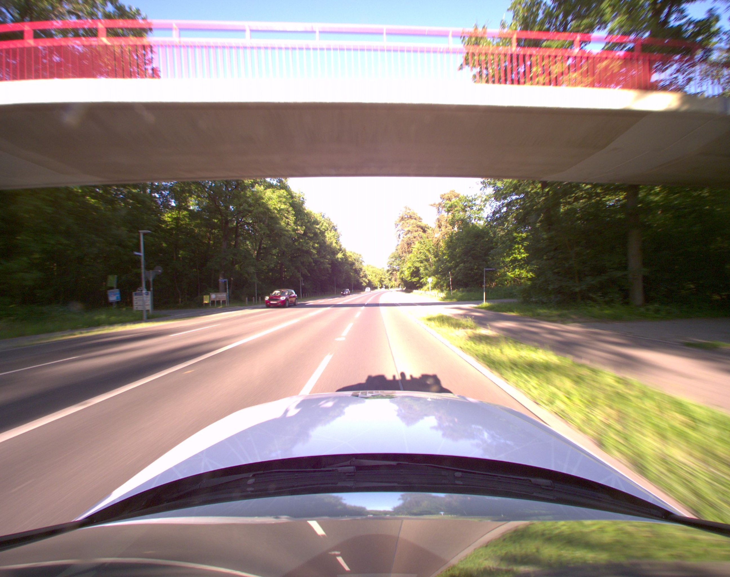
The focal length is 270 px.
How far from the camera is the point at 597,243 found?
13356mm

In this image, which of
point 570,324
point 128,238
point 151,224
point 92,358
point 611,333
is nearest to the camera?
point 92,358

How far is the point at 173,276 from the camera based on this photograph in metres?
33.3

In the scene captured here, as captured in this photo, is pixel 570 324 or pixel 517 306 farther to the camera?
pixel 517 306

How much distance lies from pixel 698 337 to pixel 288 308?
20.9 metres

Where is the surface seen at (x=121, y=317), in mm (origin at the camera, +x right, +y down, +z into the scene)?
(-14729, 1770, 16167)

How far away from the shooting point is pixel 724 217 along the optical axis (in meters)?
13.1

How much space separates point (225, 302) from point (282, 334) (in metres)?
22.2

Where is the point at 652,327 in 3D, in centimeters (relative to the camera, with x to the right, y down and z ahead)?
(925, 130, 893)

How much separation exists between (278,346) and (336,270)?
6595cm

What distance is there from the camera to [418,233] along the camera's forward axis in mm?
69121

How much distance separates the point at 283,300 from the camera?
23.7 m

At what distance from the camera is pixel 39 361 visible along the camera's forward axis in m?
6.11

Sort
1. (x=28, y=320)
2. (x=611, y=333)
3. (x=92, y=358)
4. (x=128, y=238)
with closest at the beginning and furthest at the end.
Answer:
(x=92, y=358), (x=611, y=333), (x=28, y=320), (x=128, y=238)

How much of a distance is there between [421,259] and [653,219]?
41.3m

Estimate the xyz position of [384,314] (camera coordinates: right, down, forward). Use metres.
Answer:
(0.84, 1.62, 16.17)

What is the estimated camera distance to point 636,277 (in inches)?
490

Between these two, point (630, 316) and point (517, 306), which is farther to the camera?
point (517, 306)

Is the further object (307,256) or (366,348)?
(307,256)

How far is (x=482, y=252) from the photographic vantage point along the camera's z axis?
34.6 m

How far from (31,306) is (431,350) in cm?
2107

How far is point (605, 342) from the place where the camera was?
6970 millimetres

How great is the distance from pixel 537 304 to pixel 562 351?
11.3m
